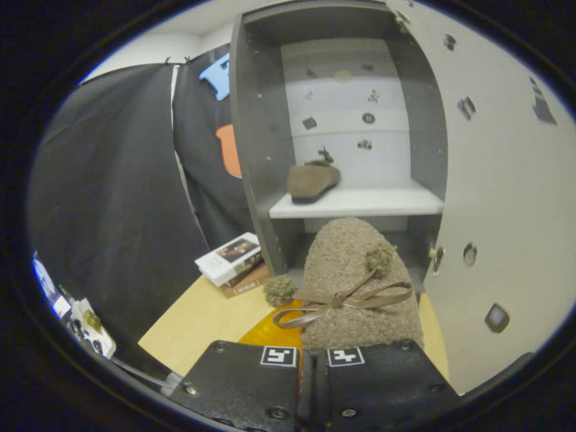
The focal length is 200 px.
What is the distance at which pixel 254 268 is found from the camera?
68.8 cm

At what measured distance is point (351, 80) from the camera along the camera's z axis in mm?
436

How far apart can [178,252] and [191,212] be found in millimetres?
259

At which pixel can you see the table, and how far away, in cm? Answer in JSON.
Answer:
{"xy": [197, 318], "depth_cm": 52.7}

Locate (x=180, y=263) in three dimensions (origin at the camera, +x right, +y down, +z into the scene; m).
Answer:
(-0.599, 0.289, 0.941)

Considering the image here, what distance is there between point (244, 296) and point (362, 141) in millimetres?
693

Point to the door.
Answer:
[509, 180]

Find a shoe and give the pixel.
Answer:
[356, 288]

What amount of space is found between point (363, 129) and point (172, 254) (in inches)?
42.16

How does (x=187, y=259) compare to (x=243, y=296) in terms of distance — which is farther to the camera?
(x=187, y=259)

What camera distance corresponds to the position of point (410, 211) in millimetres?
328

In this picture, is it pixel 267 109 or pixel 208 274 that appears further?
pixel 208 274

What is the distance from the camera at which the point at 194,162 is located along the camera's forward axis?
2.852ft

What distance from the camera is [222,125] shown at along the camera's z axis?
0.794 m

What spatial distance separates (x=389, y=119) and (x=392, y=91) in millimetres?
112

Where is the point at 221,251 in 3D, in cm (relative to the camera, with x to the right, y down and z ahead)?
(-26.7, 15.5, 73.5)

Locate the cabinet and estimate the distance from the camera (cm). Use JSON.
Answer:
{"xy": [257, 138], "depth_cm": 40.2}

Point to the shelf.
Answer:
[365, 203]

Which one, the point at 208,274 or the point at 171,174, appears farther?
the point at 171,174

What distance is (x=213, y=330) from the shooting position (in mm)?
474

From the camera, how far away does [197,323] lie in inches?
19.88

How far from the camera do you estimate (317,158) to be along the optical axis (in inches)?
22.93
